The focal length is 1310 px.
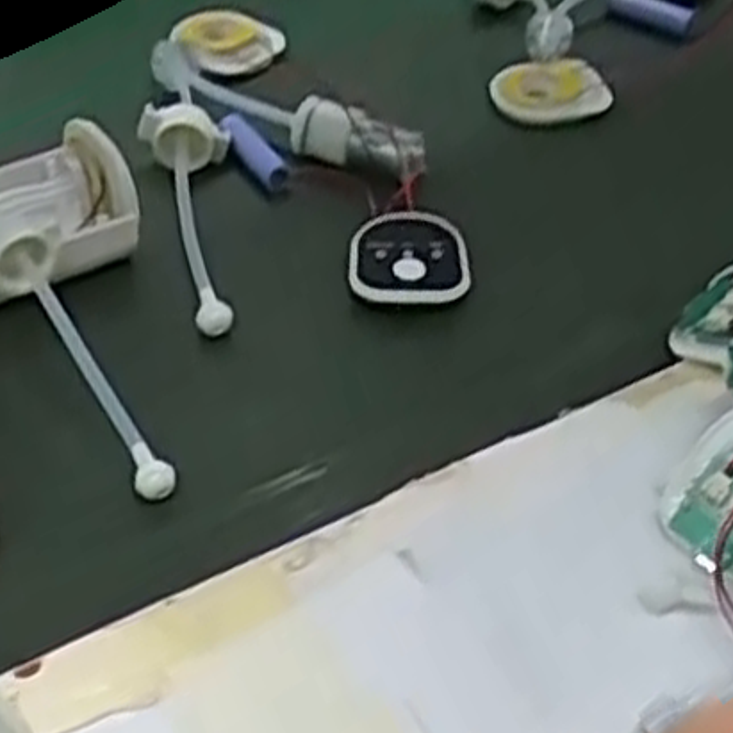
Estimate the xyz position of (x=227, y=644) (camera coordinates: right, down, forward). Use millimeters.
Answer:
(-43, 85, 397)

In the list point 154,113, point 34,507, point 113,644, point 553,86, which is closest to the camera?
point 113,644

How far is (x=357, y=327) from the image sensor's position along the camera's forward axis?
21.44 inches

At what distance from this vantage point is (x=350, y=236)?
0.575m

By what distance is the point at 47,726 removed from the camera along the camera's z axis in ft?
1.223

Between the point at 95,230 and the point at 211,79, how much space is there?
158 mm

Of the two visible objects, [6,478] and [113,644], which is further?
[6,478]

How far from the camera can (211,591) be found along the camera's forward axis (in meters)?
0.413

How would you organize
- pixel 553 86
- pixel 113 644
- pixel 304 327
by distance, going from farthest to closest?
pixel 553 86, pixel 304 327, pixel 113 644

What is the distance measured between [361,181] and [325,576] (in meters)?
0.244

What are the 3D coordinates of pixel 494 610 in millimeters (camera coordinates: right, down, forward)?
(41, 77, 410)

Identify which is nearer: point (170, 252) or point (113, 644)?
point (113, 644)

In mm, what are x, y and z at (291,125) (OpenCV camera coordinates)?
(-35, -112, 622)

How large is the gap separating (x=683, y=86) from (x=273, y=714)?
0.450m

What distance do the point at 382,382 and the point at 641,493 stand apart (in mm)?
130

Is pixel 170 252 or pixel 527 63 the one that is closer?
pixel 170 252

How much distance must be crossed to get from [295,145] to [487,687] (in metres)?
0.313

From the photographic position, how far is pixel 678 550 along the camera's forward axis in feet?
1.395

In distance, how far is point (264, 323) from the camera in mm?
548

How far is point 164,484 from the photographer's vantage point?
1.532 ft

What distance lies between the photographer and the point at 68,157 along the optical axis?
1.855 ft

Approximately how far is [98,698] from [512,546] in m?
0.140

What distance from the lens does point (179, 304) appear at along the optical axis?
0.547 meters
